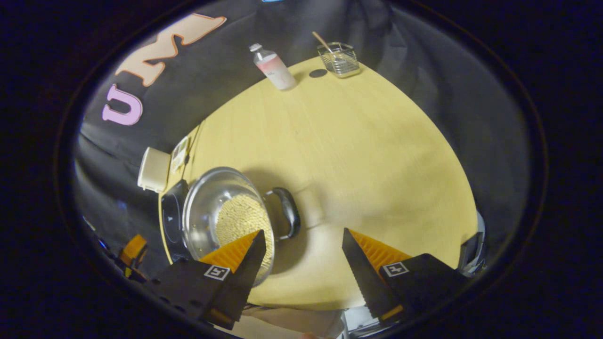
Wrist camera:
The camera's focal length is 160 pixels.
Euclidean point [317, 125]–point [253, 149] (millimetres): 161
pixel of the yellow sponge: not in view
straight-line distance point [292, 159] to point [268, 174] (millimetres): 60
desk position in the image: [353, 155]
